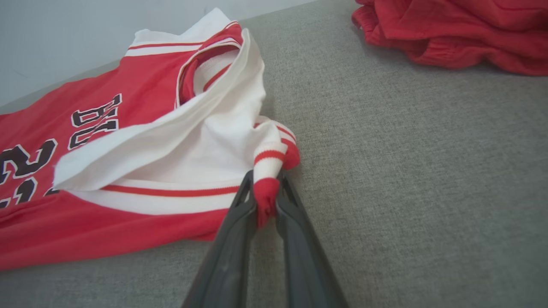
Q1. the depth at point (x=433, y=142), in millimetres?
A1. roughly 116 millimetres

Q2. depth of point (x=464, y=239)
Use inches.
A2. roughly 3.6 inches

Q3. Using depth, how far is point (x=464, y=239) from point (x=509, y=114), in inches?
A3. roughly 3.4 inches

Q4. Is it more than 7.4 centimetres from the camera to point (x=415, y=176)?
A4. yep

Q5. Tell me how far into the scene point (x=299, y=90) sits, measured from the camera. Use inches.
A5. roughly 6.2 inches

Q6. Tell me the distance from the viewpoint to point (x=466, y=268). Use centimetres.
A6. roughly 8.7 centimetres

